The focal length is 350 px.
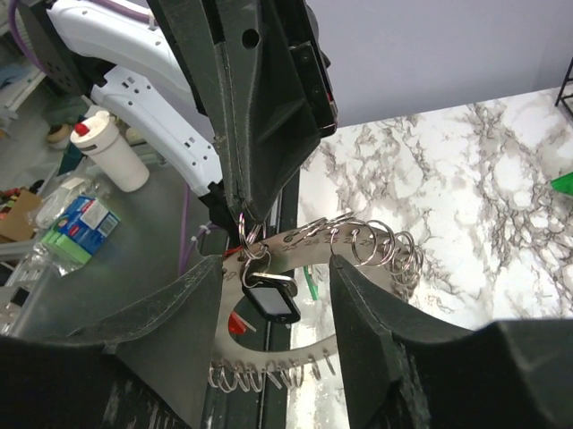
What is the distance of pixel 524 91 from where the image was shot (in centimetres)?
68.5

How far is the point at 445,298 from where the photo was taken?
466 mm

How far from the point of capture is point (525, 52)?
628 millimetres

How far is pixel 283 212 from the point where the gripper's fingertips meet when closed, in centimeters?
49.4

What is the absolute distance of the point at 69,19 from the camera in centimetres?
34.7

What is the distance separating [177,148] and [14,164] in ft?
8.320

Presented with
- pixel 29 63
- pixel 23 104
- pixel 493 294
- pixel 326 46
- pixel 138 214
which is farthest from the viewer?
pixel 23 104

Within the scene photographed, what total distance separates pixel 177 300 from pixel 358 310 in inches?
1.88

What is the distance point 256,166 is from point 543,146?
2.005 feet

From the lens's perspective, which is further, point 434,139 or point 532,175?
point 434,139

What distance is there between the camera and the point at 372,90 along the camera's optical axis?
703 mm

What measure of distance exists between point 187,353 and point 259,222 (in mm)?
62

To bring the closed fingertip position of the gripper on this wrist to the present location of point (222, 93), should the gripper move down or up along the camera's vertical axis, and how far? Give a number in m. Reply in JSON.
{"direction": "up", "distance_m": 0.073}

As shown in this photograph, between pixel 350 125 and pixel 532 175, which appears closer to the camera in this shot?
pixel 532 175

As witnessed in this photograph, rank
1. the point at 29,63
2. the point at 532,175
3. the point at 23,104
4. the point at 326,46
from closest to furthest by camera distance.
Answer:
the point at 532,175 < the point at 326,46 < the point at 29,63 < the point at 23,104

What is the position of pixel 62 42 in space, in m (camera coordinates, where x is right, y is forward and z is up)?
(-0.247, 0.379, 0.190)

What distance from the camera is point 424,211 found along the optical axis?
21.95 inches

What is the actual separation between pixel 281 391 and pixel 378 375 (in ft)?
1.421

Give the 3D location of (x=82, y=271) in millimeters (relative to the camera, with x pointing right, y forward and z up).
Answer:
(-407, 689, -109)

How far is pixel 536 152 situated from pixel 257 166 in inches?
23.51

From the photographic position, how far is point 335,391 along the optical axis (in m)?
0.433

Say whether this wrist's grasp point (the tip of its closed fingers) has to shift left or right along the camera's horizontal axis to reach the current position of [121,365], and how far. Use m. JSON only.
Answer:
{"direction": "left", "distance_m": 0.023}

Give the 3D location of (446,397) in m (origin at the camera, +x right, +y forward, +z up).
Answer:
(0.021, 0.046, -0.024)

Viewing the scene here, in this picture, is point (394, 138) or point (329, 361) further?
point (394, 138)

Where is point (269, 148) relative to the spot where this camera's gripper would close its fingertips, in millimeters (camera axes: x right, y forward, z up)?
(-3, 13, 51)

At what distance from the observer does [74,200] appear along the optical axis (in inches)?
28.61

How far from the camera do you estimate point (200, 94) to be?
0.156 meters
